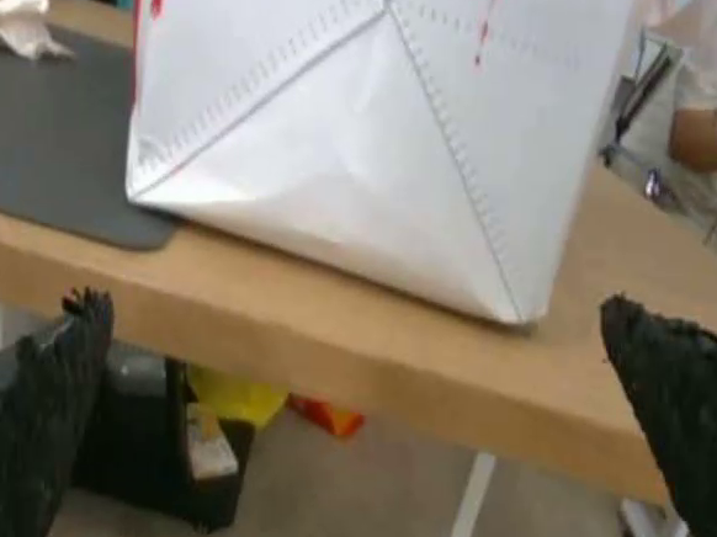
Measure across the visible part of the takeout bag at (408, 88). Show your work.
True span ≈ 21.6 cm
Edge pixels: (136, 78), (608, 97)
Apparent span = √((608 - 136)² + (97 - 78)²) = 472 px
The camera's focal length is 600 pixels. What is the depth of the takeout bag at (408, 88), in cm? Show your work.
Distance from the camera = focal length × true span / apparent span = 600 × 21.6 / 472 = 27.5 cm
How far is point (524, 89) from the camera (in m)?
0.260
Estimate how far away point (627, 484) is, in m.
0.260
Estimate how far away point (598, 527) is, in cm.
161.5
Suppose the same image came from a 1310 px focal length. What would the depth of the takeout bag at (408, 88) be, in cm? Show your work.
Distance from the camera = focal length × true span / apparent span = 1310 × 21.6 / 472 = 59.9 cm
